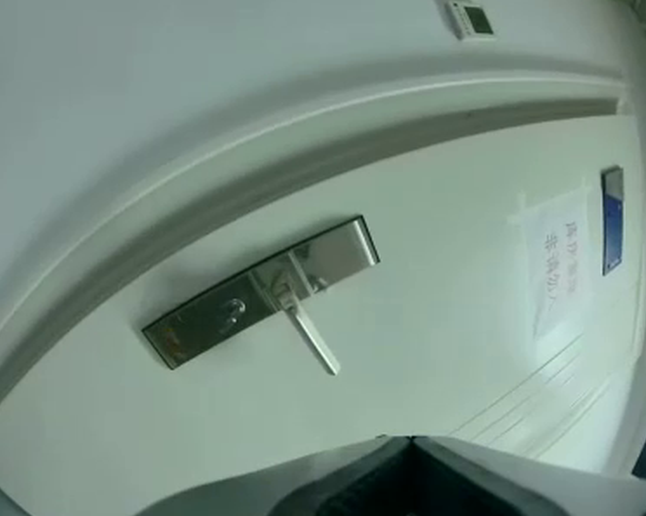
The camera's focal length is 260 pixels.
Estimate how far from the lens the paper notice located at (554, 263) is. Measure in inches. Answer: 13.0 inches.
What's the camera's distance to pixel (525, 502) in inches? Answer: 1.3 inches.
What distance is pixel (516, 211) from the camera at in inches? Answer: 12.5 inches.
